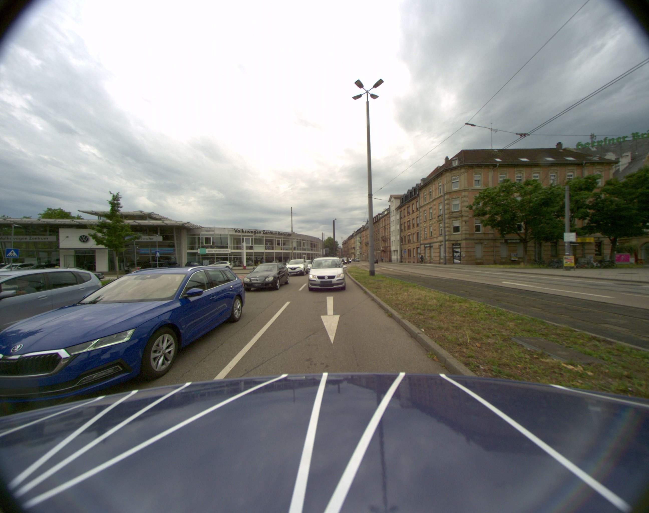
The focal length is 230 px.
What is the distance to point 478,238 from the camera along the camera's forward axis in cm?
3493

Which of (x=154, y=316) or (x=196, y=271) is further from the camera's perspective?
(x=196, y=271)

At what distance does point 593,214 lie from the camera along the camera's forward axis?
28710 mm

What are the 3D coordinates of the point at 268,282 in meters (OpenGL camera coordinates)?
(-2.82, -1.16, -11.20)

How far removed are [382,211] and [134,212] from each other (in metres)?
63.9

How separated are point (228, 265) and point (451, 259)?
3589cm

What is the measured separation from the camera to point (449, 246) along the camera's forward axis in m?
36.5

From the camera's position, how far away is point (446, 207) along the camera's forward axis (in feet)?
121

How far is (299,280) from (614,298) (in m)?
15.8

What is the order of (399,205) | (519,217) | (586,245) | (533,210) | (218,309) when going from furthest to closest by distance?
(399,205), (586,245), (519,217), (533,210), (218,309)

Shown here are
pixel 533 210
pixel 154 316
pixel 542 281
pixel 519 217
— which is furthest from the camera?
pixel 519 217

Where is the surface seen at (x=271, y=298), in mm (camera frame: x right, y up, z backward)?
(-2318, -1699, -9740)

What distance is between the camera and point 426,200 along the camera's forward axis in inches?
1739

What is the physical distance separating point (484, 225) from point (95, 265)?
56.0 meters

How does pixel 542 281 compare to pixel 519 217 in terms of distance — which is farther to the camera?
pixel 519 217

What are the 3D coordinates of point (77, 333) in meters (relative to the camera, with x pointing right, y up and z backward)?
(-2.95, -0.88, -2.71)

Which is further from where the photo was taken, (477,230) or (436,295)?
(477,230)

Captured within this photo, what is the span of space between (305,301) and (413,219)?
47995mm

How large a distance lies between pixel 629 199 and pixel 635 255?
1598 cm

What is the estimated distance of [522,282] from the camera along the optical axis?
13.1 metres

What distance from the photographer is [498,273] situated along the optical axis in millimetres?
20111

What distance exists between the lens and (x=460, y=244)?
35.7 m

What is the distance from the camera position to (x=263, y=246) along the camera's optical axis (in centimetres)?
4380
